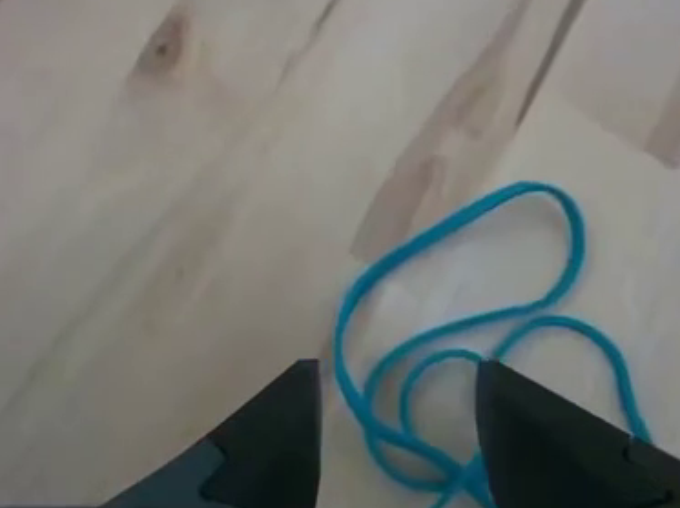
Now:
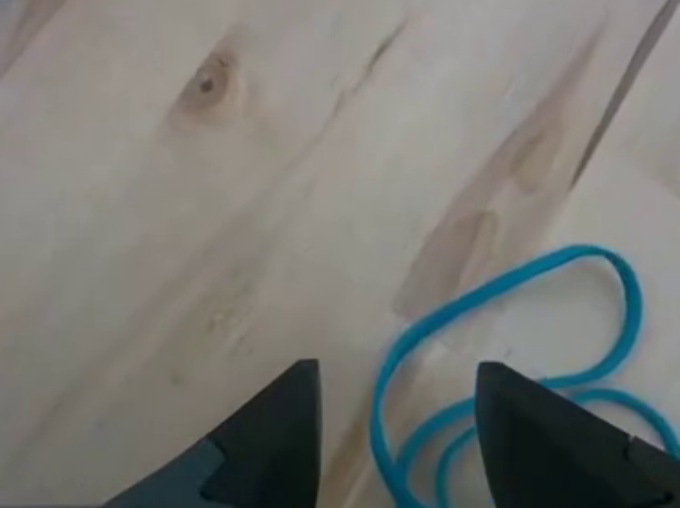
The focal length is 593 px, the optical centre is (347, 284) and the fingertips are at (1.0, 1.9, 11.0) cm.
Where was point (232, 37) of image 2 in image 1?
[182, 5]
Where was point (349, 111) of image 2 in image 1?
[299, 71]
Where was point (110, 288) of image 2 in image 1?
[82, 248]
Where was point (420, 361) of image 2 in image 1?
[377, 300]
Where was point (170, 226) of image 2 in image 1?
[136, 186]
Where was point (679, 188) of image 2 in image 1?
[617, 126]
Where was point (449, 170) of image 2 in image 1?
[398, 120]
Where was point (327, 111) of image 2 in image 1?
[278, 71]
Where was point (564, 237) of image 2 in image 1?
[511, 175]
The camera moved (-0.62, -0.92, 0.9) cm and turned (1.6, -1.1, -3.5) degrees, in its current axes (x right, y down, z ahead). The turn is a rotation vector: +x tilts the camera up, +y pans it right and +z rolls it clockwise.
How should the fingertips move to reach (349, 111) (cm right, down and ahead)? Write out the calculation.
In image 1: (299, 71)
Lens distortion: small
Corrected for the turn = (299, 71) rotated by (-1.6, 1.1, 3.5) degrees = (323, 88)
Parallax in x = 323 - 349 = -26 px
Pixels from centre = 323 - 347 = -24 px
Depth = (focal length * move right - pixels from centre * move ahead) / parallax = (593 * (-0.62) - (-24) * 0.9) / (-26) = (-367.66 - (-21.6)) / (-26) = -346.06 / (-26) = 13.3 cm
Right of the camera = (x - centre x) * depth / focal length = (349 - 347) * 13.3 / 593 = 0.0 cm
Down from the camera = (y - centre y) * depth / focal length = (111 - 284) * 13.3 / 593 = -3.9 cm
From the fingertips = (right, down, depth) - fingertips = (0.0, -3.9, 13.3) - (1.0, 1.9, 11.0) = (-1.0, -5.8, 2.3) cm
Between the fingers? no
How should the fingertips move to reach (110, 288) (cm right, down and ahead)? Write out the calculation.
In image 1: (82, 248)
Lens distortion: small
Corrected for the turn = (82, 248) rotated by (-1.6, 1.1, 3.5) degrees = (98, 249)
Parallax in y = 249 - 288 = -39 px
Pixels from centre = 249 - 284 = -35 px
Depth = (focal length * move down - pixels from centre * move ahead) / parallax = (593 * (-0.92) - (-35) * 0.9) / (-39) = (-545.56 - (-31.5)) / (-39) = -514.06 / (-39) = 13.2 cm
Right of the camera = (x - centre x) * depth / focal length = (110 - 347) * 13.2 / 593 = -5.3 cm
Down from the camera = (y - centre y) * depth / focal length = (288 - 284) * 13.2 / 593 = 0.1 cm
From the fingertips = (right, down, depth) - fingertips = (-5.3, 0.1, 13.2) - (1.0, 1.9, 11.0) = (-6.3, -1.8, 2.2) cm
Between the fingers? no
